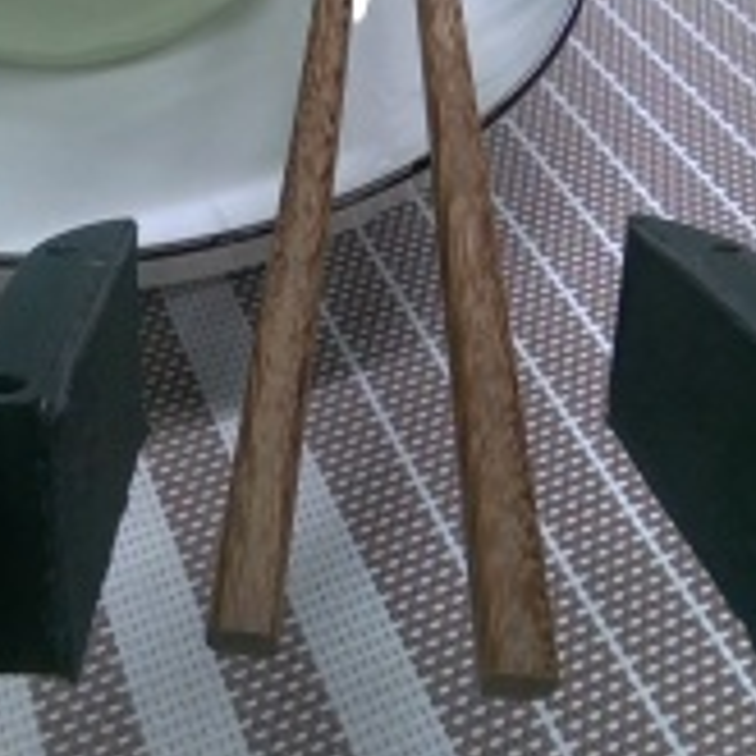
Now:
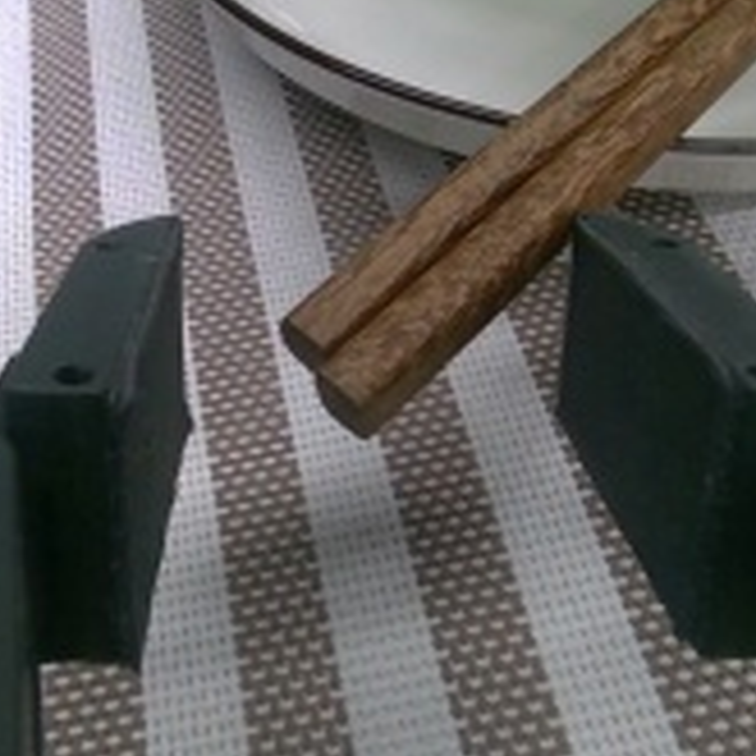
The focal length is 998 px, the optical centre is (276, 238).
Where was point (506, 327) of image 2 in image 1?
out of view
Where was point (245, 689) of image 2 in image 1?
out of view
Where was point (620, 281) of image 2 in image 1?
on the gripper
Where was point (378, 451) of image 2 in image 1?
out of view
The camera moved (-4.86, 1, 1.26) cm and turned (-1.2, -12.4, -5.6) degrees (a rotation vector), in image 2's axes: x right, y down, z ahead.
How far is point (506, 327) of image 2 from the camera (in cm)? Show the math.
Match in image 1: out of view, so can't triangulate
Depth ≈ 14.1 cm
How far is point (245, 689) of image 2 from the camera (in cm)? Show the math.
Match in image 1: out of view, so can't triangulate
Depth ≈ 11.3 cm
